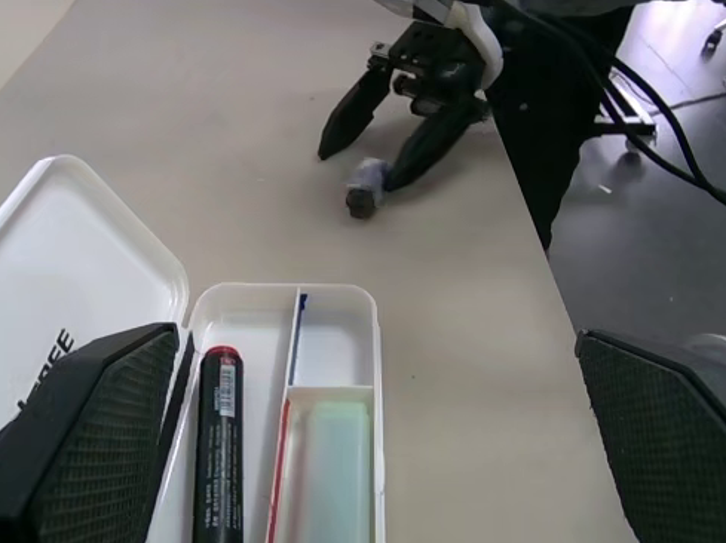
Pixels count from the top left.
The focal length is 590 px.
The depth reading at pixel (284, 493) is 21.2 cm.
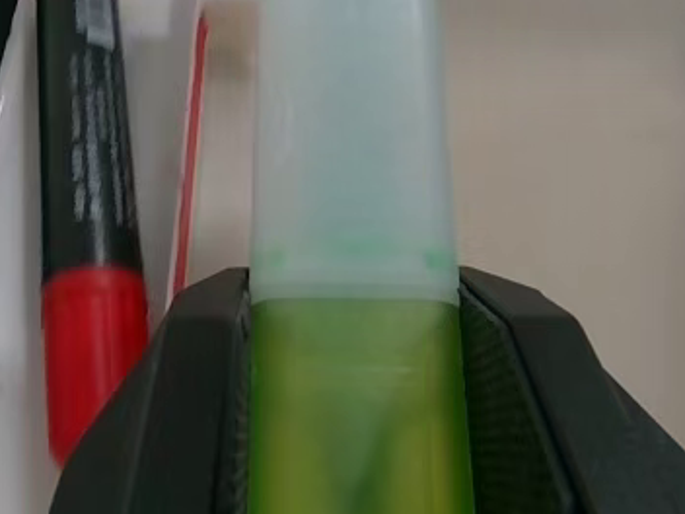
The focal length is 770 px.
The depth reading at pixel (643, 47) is 20.3 cm.
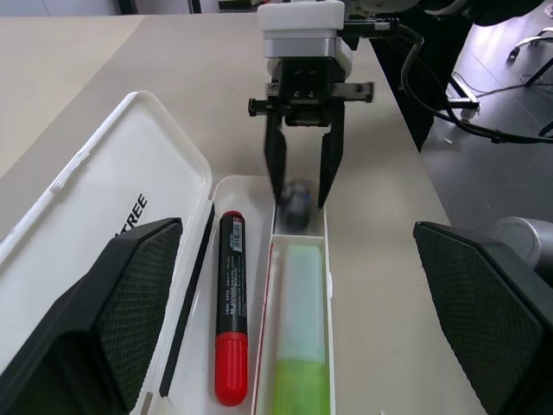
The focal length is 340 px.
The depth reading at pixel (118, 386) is 6.4 cm.
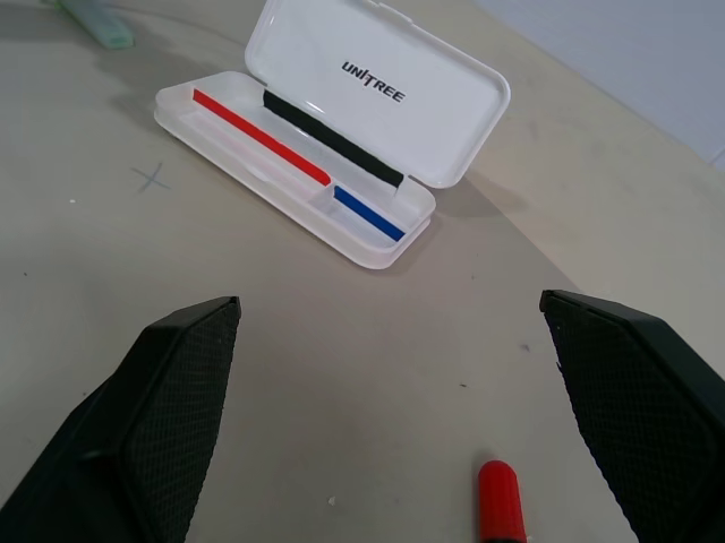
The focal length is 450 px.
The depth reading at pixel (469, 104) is 32.3 cm.
